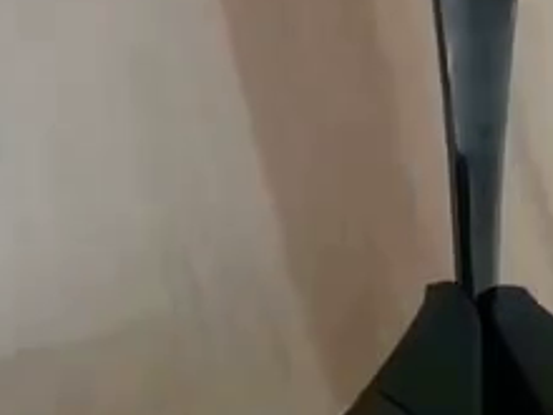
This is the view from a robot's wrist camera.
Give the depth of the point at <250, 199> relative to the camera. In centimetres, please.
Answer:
About 14.4 cm.
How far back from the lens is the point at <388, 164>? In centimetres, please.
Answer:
Approximately 14.6 cm.
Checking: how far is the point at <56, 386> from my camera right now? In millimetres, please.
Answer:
Estimated at 138 mm.
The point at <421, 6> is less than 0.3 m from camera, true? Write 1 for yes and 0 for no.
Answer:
1
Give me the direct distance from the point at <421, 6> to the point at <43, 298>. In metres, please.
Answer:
The distance is about 0.084 m.
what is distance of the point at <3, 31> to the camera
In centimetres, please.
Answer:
Estimated at 14.6 cm.
